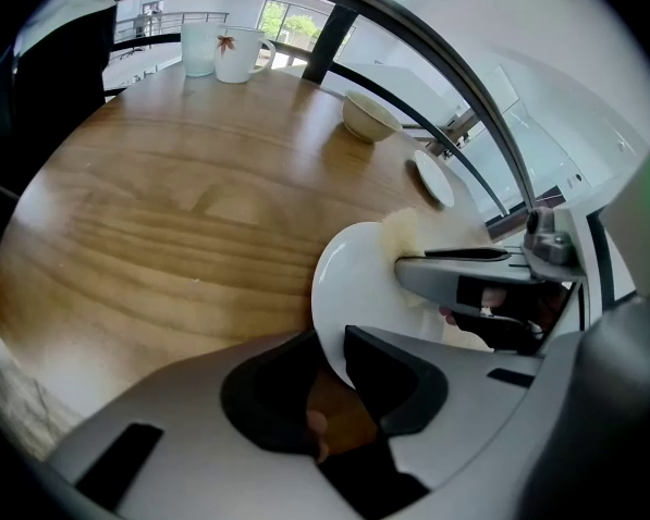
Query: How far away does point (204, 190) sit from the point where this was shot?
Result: Somewhere near 10.8 centimeters.
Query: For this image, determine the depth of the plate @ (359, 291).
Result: I'd say 12.6 centimeters.
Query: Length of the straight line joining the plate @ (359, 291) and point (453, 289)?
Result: I'd say 6.6 centimeters.
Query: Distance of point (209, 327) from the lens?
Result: Somewhere near 8.5 centimeters.
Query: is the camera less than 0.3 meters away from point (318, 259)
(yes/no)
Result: yes
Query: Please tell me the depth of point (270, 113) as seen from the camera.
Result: Approximately 17.1 centimeters.
